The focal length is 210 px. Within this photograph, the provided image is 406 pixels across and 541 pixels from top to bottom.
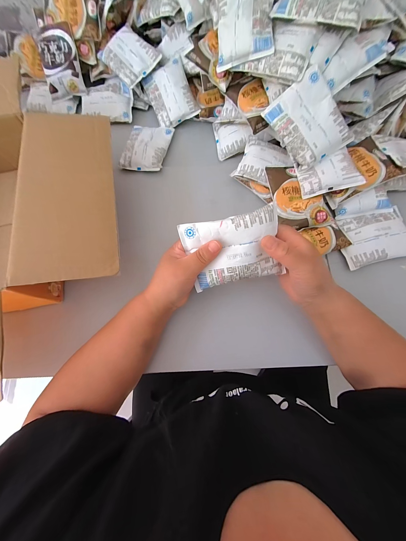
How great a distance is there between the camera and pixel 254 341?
360mm

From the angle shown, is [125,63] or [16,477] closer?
[16,477]

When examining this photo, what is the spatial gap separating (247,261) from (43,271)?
264 mm

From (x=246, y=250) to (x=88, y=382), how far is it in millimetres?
260

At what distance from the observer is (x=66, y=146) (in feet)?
1.07

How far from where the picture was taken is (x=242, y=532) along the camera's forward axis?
0.17 meters

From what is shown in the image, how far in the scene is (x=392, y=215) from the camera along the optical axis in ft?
1.23

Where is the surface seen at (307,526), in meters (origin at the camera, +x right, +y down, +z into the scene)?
(0.084, 0.207, 0.169)

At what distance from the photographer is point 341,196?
37.0cm

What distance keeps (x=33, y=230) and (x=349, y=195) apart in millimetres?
502

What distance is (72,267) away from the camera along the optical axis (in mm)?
280

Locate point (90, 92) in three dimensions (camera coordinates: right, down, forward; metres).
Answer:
(-0.259, -0.408, 0.479)

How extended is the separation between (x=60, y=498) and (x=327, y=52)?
61.7 cm

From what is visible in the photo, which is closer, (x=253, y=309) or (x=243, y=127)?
(x=253, y=309)

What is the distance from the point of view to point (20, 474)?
19.3cm

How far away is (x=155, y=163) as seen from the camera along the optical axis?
426 mm

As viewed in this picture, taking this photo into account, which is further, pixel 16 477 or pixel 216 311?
pixel 216 311

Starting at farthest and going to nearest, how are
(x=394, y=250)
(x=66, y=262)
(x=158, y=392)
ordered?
(x=158, y=392) > (x=394, y=250) > (x=66, y=262)

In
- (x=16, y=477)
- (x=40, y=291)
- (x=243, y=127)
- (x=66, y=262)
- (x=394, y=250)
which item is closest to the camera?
(x=16, y=477)

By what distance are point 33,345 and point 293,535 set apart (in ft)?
1.24

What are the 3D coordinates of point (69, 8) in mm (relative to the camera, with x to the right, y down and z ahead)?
(-274, -536, 428)

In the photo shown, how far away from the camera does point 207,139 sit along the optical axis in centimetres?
46.4

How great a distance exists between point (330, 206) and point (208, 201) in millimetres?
230
